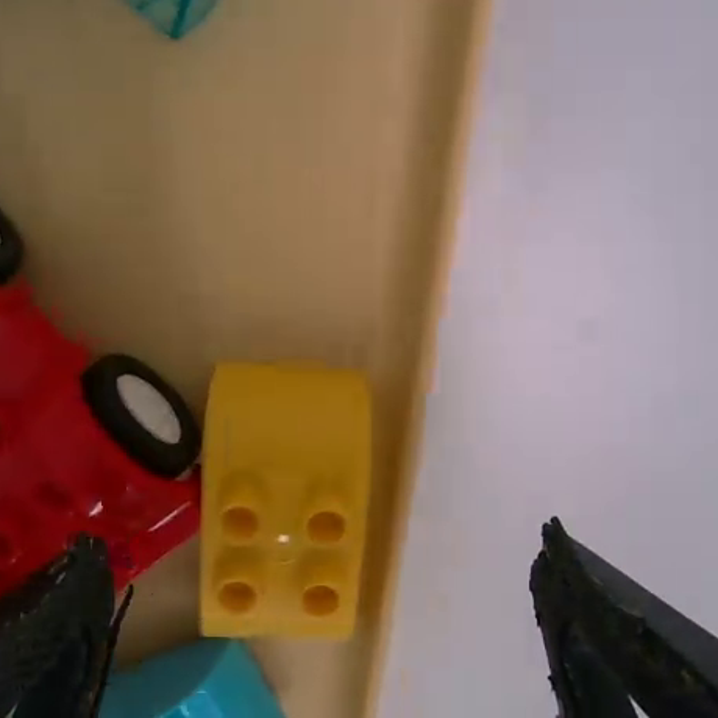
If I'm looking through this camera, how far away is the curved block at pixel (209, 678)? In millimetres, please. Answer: roughly 131 millimeters
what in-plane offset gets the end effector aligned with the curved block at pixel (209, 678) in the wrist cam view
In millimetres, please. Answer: 23 millimeters left, 49 millimeters down
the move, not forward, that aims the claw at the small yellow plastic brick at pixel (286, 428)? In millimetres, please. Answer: 6 millimeters left, 8 millimeters up
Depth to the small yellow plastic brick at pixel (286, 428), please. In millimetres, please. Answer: roughly 115 millimeters
